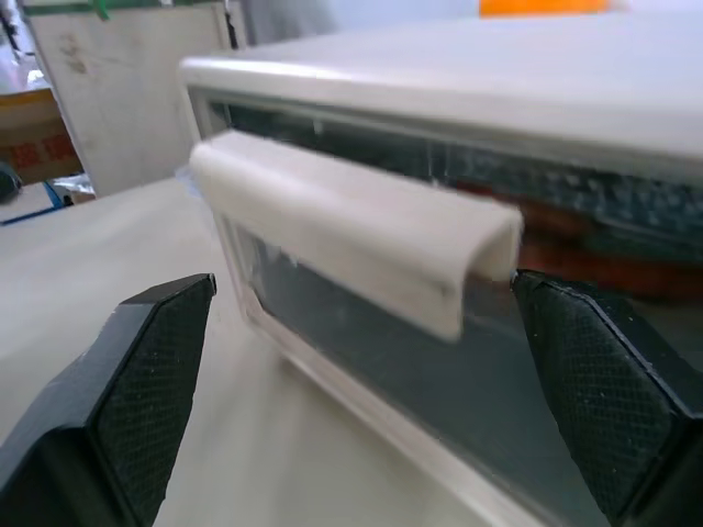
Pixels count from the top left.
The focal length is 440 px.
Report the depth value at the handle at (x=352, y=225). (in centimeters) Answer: ~11.0 centimeters.
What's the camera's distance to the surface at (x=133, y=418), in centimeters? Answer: ~6.3 centimeters.
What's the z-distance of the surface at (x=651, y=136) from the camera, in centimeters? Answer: ~8.5 centimeters.
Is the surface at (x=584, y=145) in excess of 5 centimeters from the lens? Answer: Yes.
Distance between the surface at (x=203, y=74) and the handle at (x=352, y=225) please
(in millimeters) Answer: ~133 millimeters.
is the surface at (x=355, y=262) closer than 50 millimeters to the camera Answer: No.
